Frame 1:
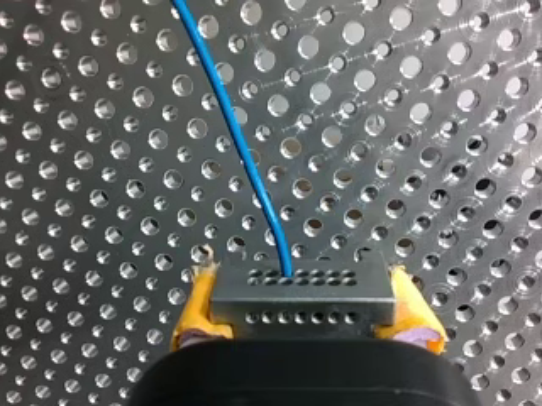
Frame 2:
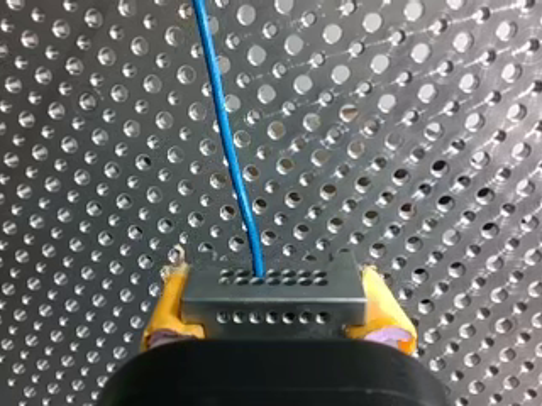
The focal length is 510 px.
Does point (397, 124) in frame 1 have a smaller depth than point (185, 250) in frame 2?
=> yes
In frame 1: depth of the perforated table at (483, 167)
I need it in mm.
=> 225
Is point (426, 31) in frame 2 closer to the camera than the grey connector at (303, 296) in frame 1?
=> no
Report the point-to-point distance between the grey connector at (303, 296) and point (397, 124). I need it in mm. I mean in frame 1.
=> 136
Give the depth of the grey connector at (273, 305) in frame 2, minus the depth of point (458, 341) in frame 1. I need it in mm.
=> -140
